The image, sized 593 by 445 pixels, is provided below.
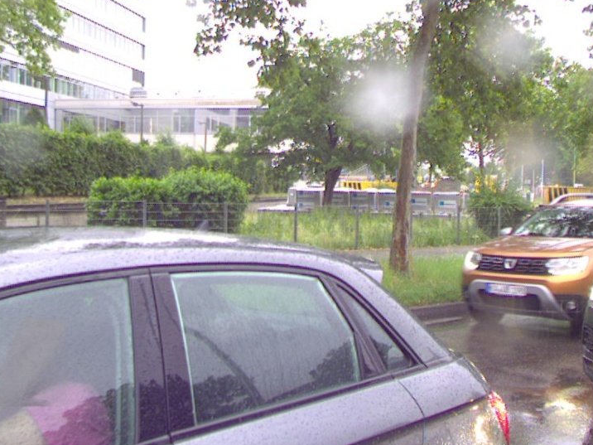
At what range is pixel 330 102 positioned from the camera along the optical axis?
126 feet

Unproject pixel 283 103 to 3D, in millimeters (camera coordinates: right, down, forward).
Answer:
(-575, -4638, 33341)

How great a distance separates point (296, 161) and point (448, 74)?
1974 cm

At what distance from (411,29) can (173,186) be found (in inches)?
302

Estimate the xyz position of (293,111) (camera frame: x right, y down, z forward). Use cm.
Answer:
(-17, -429, 3296)

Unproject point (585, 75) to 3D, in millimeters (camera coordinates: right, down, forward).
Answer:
(9284, -4579, 27025)

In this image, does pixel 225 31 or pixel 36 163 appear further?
pixel 36 163

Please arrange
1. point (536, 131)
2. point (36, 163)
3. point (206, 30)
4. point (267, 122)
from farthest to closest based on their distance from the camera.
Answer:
point (536, 131)
point (267, 122)
point (36, 163)
point (206, 30)

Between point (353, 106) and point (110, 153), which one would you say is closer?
point (110, 153)

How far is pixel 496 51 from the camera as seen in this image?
715 inches

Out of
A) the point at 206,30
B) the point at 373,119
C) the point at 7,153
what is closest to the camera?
the point at 206,30

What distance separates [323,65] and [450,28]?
692 inches

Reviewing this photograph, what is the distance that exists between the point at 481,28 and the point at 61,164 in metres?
12.5

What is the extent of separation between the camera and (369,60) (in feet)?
107

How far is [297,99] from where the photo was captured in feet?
110

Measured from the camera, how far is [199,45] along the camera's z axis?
1429cm

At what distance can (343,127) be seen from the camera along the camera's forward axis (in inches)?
1267

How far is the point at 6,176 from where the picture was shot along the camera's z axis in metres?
21.1

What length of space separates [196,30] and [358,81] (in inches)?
818

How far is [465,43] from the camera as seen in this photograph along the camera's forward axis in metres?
16.0

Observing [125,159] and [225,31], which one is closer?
[225,31]

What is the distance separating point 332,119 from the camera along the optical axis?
111ft

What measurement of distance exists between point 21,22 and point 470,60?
1826 cm
